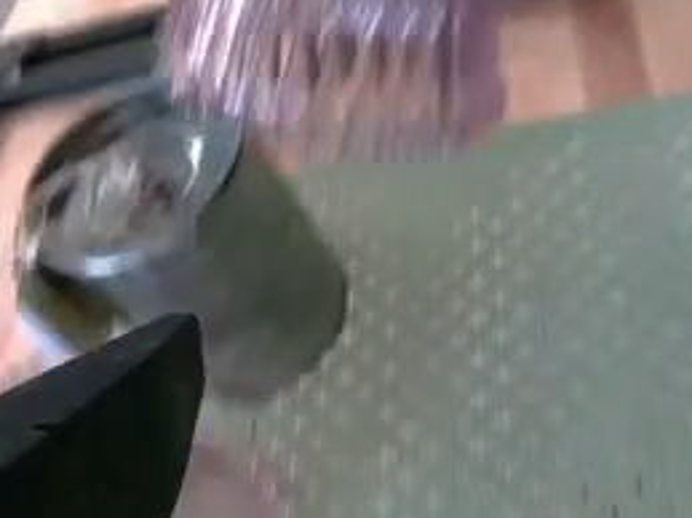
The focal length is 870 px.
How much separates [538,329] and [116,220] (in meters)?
0.142

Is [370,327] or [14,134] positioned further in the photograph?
[14,134]

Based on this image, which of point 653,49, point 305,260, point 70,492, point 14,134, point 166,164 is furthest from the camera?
point 14,134

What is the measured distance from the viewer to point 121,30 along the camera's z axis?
0.786m

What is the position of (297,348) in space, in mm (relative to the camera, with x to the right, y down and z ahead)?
(-16, 31, 310)

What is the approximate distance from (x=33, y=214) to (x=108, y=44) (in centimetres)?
55.4

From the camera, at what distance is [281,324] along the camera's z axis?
0.982ft

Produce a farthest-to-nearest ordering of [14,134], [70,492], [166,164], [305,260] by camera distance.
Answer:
[14,134] > [305,260] > [166,164] > [70,492]

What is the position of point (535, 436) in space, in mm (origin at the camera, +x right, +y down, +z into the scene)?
(60, 56, 271)

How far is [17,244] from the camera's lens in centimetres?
27.4

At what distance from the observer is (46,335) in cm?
27.4

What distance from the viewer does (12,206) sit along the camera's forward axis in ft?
2.305

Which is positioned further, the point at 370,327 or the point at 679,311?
the point at 370,327

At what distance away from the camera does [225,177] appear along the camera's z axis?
0.852ft

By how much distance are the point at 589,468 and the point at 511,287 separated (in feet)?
0.243

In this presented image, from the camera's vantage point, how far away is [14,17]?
2.917 ft

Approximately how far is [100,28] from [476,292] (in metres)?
0.605

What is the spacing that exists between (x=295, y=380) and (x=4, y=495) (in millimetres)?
248

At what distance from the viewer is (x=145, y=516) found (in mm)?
95

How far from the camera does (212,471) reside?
27.4cm

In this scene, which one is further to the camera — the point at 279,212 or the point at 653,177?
the point at 653,177

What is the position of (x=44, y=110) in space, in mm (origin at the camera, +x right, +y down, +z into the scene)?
(-258, -129, 771)
